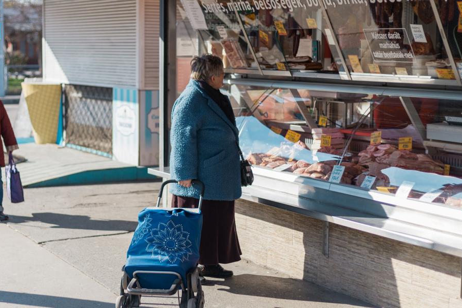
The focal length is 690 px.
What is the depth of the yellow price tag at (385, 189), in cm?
521.1
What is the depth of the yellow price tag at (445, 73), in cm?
497.7
